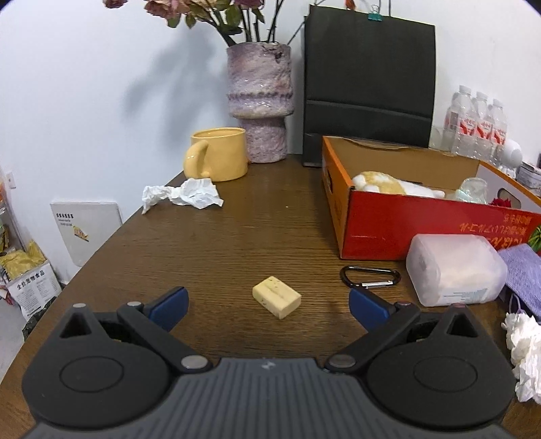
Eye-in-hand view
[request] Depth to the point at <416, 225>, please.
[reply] 19.4 cm
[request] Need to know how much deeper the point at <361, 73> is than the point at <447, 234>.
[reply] 18.2 cm
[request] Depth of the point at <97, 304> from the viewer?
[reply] 17.6 cm
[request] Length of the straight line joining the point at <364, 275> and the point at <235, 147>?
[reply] 28.3 cm
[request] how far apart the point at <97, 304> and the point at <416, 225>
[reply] 28.7 cm
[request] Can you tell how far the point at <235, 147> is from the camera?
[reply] 38.9 cm
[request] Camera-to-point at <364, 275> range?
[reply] 21.0 cm
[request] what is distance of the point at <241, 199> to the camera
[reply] 34.6 cm
